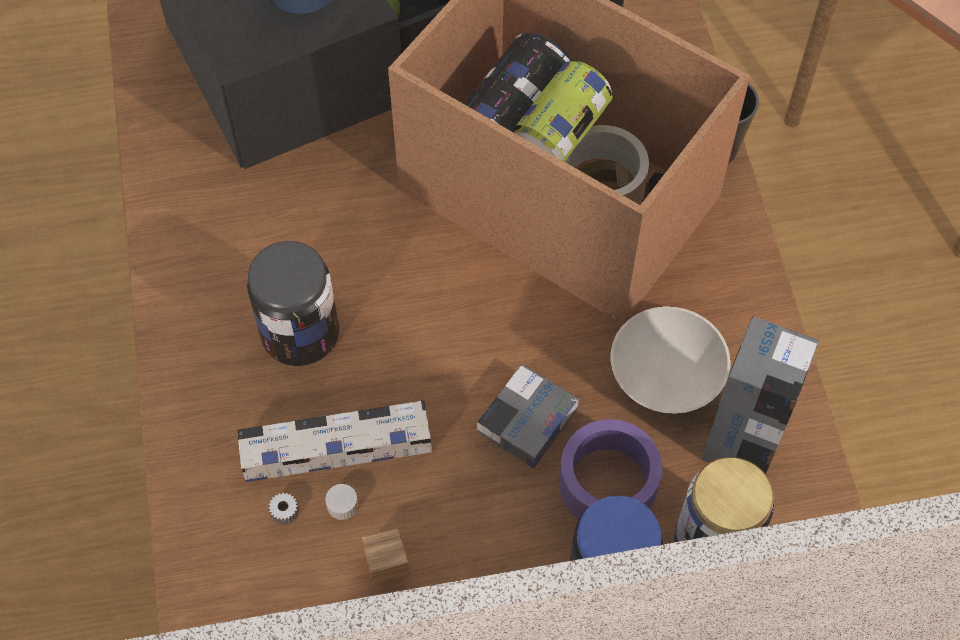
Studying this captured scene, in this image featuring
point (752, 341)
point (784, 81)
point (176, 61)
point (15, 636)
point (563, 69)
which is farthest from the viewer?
point (784, 81)

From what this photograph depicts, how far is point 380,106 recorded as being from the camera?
1.735 metres

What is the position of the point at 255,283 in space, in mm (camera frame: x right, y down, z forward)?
(-222, -36, 1492)

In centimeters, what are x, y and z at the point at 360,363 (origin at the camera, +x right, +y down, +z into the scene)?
(-12.6, 4.6, 159.4)

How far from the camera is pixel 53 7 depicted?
2853mm

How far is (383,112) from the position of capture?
1.747 meters

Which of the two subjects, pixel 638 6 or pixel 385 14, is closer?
pixel 385 14

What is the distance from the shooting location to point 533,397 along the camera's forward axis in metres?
1.544

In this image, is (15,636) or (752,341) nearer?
(752,341)

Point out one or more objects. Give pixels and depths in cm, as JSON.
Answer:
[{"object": "block", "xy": [386, 556], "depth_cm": 145.3}]

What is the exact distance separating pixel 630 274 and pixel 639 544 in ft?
0.960

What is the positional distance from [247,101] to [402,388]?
35.0 cm

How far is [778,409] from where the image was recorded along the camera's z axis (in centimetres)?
138.3

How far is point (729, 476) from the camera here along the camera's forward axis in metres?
1.386

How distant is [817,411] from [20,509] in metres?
1.359

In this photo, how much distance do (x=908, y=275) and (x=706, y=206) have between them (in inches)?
40.67

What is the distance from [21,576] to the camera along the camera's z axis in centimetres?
232.0

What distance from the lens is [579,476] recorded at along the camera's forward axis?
1532mm
